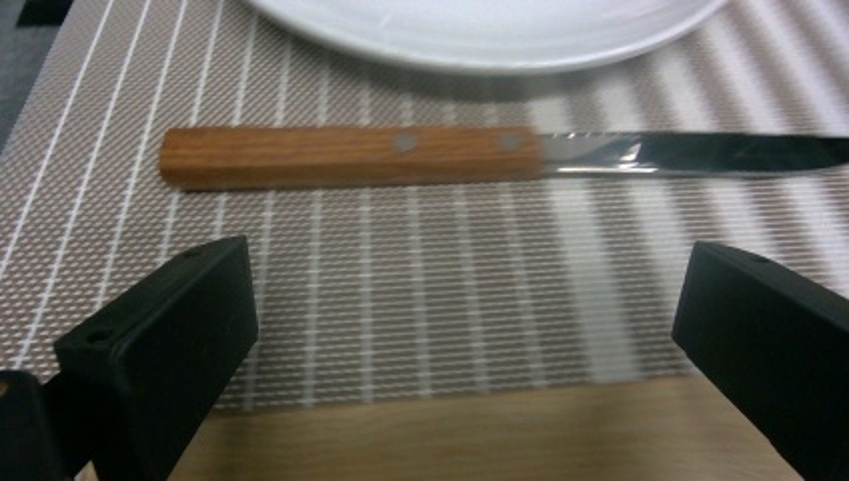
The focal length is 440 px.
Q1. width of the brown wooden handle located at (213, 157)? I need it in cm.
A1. 1.5 centimetres

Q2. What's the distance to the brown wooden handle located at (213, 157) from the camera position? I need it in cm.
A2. 11.0 centimetres

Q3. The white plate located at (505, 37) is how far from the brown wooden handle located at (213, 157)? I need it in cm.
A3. 9.6 centimetres

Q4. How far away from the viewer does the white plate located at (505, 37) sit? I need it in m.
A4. 0.140 metres

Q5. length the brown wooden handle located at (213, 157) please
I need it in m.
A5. 0.097 metres

